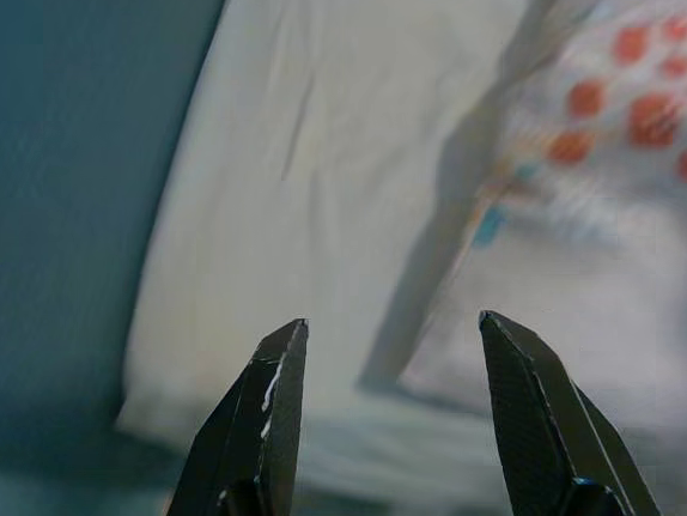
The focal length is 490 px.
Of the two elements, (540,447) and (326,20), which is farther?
(326,20)

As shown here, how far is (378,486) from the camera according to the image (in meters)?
0.413

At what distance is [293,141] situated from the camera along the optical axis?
1.793 feet

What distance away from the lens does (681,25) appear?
15.98 inches

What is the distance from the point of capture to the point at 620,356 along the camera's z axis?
0.300m

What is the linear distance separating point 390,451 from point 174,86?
1.361 feet

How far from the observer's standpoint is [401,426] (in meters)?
0.367

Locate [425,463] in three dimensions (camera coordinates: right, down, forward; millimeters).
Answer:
(64, 161, 378)

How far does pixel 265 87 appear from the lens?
1.966ft

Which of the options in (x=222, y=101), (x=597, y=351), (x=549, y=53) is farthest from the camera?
(x=222, y=101)

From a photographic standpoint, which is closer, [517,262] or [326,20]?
[517,262]

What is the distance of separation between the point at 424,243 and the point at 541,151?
13.7 cm

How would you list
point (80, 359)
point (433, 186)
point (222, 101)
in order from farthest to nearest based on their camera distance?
point (222, 101) > point (433, 186) > point (80, 359)

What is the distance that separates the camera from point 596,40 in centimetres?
41.4

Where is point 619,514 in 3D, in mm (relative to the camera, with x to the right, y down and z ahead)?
(36, 33, 62)

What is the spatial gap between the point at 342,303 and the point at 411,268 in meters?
0.070

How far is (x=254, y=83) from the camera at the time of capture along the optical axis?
1.983 feet

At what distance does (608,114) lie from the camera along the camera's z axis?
0.363 metres

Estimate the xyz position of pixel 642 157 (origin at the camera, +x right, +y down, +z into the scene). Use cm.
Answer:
(21.3, -7.2, 33.8)

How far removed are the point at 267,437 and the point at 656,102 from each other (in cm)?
41.0

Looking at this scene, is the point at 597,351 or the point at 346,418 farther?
the point at 346,418

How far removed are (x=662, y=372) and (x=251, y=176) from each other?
400 millimetres

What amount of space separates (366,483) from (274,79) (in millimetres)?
471
